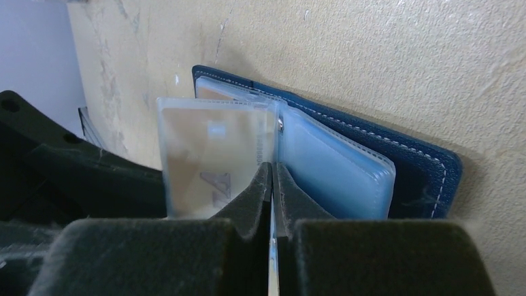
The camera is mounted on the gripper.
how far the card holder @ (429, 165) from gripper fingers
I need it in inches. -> ~3.0 in
